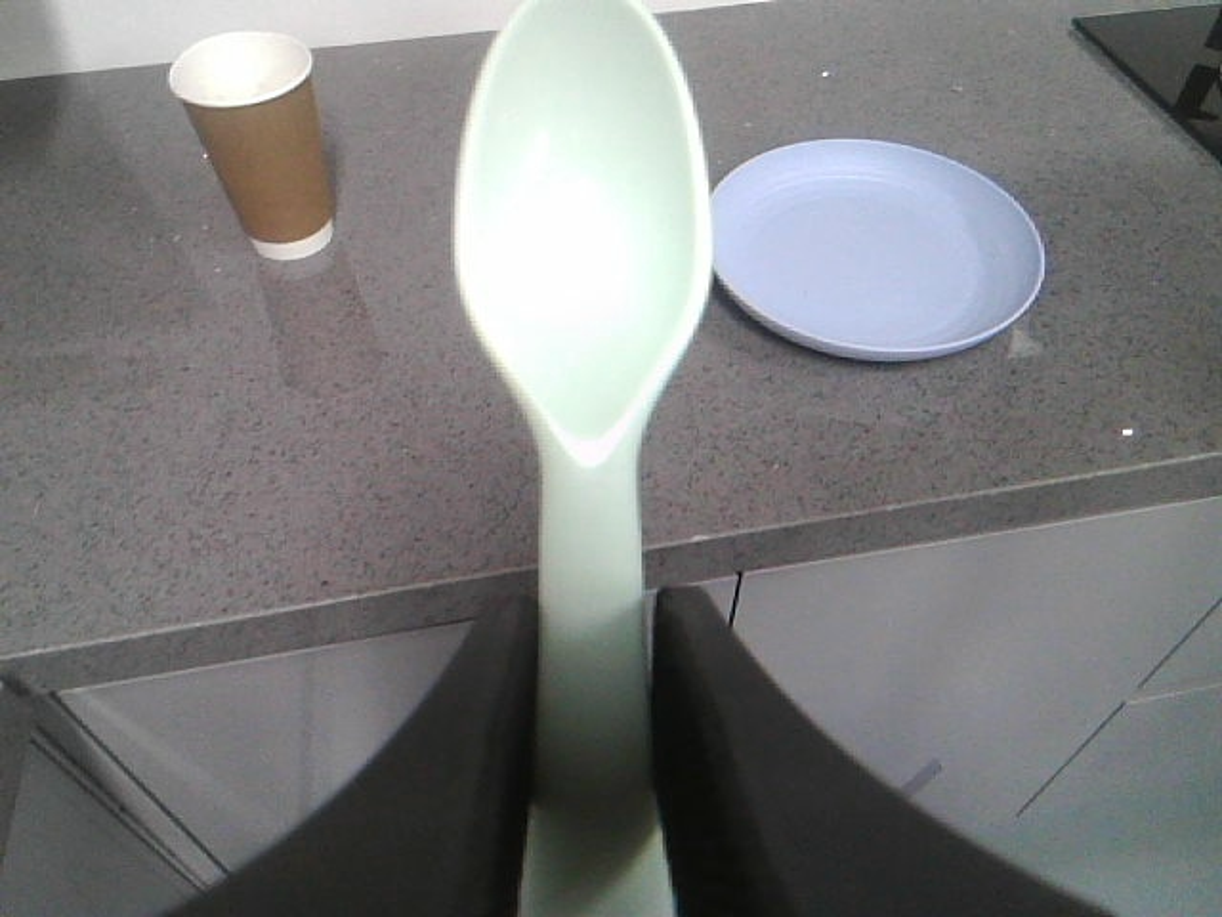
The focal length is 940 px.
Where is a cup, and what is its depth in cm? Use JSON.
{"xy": [243, 86], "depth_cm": 63.1}
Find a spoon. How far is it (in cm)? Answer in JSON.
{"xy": [583, 237], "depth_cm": 13.9}
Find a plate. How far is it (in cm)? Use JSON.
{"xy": [871, 249], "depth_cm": 66.1}
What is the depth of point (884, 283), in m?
0.638
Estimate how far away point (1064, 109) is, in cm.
78.9
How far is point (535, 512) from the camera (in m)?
0.525
